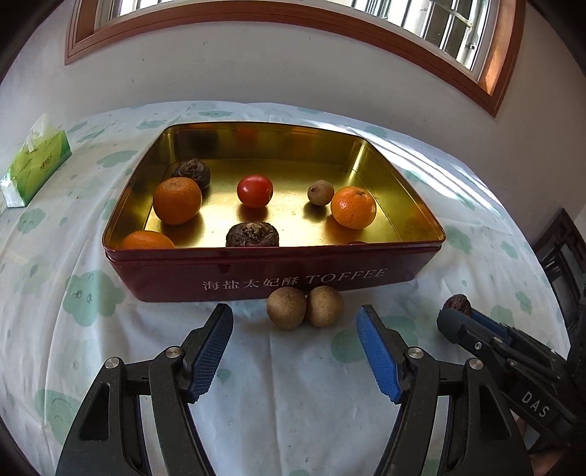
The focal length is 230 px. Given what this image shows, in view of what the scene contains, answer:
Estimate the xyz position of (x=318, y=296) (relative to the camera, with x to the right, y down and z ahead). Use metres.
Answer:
(0.014, 0.028, 0.130)

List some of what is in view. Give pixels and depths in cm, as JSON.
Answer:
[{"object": "cloud-print tablecloth", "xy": [293, 402], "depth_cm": 10.4}, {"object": "red toffee tin", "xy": [278, 271], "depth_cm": 12.2}]

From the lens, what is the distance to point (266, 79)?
0.468 meters

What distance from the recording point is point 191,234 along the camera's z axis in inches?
6.48

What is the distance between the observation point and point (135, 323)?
0.111 meters

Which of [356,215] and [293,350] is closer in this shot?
[293,350]

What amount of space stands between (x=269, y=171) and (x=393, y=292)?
0.177 m

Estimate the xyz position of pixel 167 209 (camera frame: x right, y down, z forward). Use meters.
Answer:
(-0.097, -0.030, 0.150)

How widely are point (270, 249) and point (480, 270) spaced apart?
0.268m

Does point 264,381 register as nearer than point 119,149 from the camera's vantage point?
Yes

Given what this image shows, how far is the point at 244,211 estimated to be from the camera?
0.193 m

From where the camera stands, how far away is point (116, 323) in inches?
4.16

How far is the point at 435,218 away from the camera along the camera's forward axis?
0.525 ft

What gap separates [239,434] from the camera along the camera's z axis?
0.086m

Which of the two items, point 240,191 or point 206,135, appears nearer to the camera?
point 240,191

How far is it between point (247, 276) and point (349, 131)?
39.7 centimetres

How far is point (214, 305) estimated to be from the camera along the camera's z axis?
0.133m

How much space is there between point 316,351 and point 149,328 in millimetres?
105
